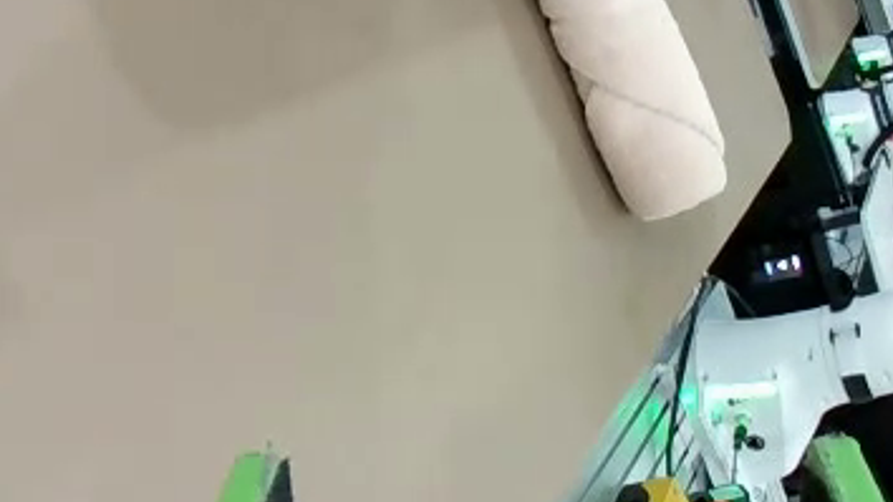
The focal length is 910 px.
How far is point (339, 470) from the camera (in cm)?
32.5
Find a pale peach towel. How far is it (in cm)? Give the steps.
Pixel: (652, 124)
Opposite edges: (571, 71), (677, 29)
Span in pixels = sqrt((677 - 571)**2 + (71 - 29)**2) = 114 px
Physical span ~ 7.1 cm
Distance from the camera = focal length * physical span / span in pixels = 910 * 7.1 / 114 = 56.7 cm
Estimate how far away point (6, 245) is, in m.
0.233
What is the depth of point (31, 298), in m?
0.236
